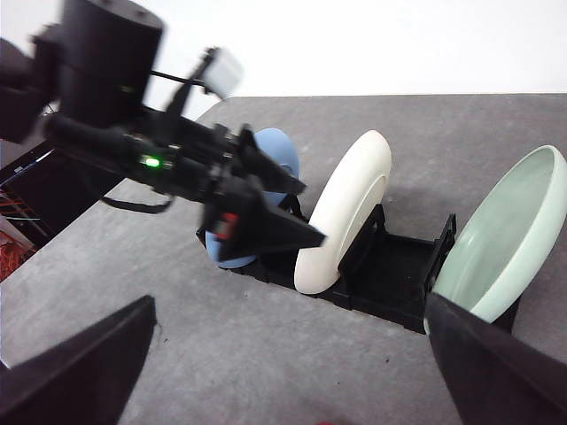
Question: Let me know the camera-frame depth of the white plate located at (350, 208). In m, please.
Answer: 0.370 m

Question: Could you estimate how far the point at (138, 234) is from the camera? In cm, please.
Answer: 76.0 cm

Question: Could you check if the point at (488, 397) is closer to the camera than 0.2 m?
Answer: yes

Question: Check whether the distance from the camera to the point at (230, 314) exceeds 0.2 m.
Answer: yes

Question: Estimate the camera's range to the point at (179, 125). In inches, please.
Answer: 12.2 in

